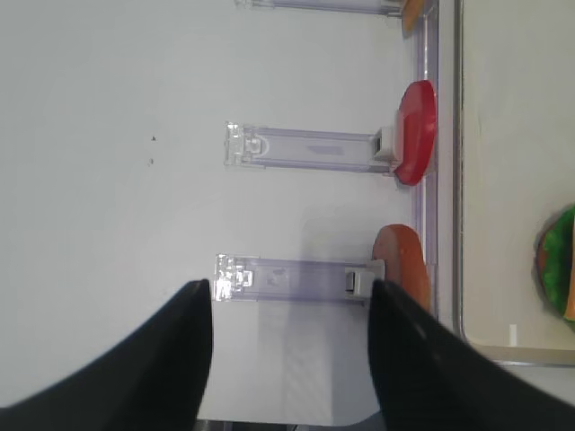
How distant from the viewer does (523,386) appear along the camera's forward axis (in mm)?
70

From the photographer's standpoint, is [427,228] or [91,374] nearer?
[91,374]

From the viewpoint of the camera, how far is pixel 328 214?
38.0 centimetres

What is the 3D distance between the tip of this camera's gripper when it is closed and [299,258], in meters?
0.253

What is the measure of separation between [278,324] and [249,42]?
249 mm

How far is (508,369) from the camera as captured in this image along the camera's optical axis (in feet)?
1.197

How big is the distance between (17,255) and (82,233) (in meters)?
0.053

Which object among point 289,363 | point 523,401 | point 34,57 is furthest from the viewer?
point 34,57

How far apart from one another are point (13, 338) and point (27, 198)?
0.112 metres

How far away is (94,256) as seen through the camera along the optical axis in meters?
0.364

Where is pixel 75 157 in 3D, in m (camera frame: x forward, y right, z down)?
(0.376, -0.181, -0.033)

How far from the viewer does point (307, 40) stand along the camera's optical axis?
15.86 inches

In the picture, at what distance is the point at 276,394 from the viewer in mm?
354

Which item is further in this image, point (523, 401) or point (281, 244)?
point (281, 244)

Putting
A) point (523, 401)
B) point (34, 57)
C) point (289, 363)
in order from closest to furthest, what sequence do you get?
point (523, 401) → point (289, 363) → point (34, 57)

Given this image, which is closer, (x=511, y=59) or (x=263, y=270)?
(x=263, y=270)

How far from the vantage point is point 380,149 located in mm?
351

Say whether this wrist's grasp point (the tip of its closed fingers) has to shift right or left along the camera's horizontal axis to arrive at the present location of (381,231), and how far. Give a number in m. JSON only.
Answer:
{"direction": "right", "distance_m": 0.069}

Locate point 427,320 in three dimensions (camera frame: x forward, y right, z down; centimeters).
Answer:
(9.3, 2.9, 2.6)

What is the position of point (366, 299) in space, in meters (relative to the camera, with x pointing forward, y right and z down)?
(0.352, 0.062, 0.082)

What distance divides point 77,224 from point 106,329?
0.089 m

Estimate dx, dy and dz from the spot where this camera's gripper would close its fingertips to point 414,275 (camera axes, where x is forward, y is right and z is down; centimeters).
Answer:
(15.7, 7.9, 2.2)

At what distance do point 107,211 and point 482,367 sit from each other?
348mm

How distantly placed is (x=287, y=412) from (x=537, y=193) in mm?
283

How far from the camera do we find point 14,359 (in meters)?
0.348

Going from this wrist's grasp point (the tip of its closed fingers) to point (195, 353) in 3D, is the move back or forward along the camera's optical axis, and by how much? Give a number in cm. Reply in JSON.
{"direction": "back", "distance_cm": 2.0}

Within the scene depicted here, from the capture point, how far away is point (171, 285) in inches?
14.30
